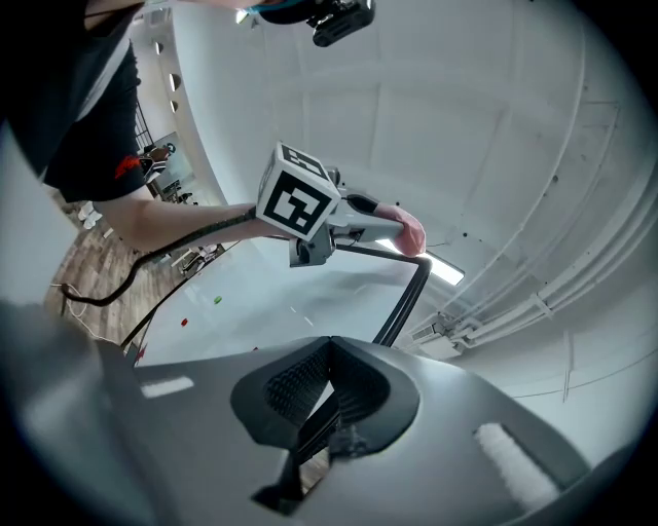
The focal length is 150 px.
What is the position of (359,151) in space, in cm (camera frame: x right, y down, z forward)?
(53.3, -186.0, 236.8)

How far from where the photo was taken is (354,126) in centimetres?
209.3

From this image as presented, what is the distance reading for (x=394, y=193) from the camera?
2459mm

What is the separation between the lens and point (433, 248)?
8.197ft

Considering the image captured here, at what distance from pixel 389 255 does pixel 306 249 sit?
20.2cm

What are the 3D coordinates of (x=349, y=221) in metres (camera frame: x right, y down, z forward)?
(0.025, -0.045, 0.189)

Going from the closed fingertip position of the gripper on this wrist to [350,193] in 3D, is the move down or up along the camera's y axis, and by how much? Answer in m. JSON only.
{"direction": "up", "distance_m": 0.152}

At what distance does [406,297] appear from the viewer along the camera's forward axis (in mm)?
223

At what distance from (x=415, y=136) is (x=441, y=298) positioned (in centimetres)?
309.0

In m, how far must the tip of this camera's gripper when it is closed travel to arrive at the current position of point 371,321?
0.136

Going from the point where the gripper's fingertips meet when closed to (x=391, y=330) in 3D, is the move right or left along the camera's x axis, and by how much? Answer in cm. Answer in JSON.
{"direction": "right", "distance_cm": 9.2}

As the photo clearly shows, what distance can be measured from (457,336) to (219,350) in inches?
137.60

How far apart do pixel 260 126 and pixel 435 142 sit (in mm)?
3505

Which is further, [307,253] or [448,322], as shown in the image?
[448,322]

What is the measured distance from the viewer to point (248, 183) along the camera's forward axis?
3.989 metres

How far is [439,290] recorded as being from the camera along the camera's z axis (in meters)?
2.781

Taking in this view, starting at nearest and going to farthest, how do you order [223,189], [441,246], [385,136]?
[385,136], [441,246], [223,189]

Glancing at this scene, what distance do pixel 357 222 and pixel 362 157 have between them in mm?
2858

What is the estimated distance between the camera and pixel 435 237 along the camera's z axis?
2363mm

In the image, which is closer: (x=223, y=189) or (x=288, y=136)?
(x=288, y=136)

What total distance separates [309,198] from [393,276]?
0.692 ft

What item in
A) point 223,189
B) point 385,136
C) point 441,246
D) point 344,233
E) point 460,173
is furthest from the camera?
point 223,189

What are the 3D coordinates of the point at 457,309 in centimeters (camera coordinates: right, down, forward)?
(274.7, 112.3, 265.7)

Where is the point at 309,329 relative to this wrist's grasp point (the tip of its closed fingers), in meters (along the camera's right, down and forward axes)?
(-0.025, 0.068, 0.138)

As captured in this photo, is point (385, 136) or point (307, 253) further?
point (385, 136)

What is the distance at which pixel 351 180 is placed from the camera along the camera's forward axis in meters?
2.870

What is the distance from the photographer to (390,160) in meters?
2.143
